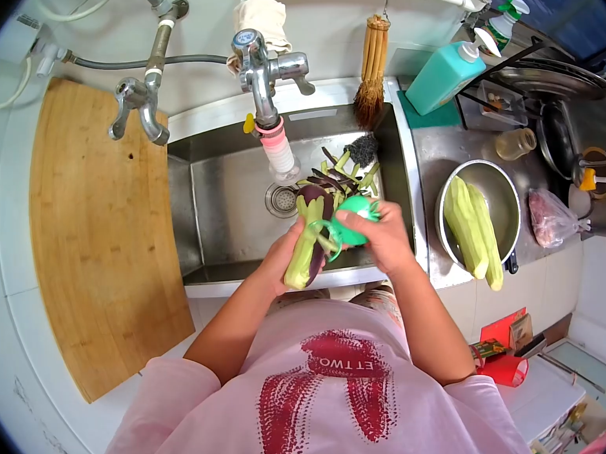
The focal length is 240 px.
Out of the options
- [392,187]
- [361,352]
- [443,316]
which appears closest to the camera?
[443,316]

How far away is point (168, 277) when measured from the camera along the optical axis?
478 mm

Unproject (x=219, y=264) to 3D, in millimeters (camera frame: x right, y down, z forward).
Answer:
(-261, 119, 718)

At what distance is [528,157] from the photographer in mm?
464

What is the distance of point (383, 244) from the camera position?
0.28 m

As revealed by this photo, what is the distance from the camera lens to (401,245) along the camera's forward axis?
27.9 cm

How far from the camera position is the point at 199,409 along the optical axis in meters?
0.17

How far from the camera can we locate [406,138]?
478mm

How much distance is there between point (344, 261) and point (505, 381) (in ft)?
4.40

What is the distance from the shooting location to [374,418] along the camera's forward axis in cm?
16.6

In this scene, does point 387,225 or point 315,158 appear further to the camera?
point 315,158

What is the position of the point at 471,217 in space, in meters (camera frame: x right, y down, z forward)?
(0.327, -0.019, 0.387)

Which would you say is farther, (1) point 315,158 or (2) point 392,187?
(1) point 315,158

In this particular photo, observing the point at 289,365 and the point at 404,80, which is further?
the point at 404,80

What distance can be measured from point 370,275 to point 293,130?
0.44m

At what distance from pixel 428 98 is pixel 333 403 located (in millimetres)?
543

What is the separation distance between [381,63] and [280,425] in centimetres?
50.7

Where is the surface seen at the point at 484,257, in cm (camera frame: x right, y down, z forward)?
(34.1, 5.8, 35.6)

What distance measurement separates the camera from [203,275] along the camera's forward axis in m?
0.72

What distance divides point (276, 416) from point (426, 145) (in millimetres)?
556

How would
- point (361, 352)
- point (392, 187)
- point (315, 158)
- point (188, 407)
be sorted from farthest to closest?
point (315, 158) > point (392, 187) > point (361, 352) > point (188, 407)

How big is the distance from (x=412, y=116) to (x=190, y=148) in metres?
0.65

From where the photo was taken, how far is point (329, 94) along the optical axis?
1.592 feet
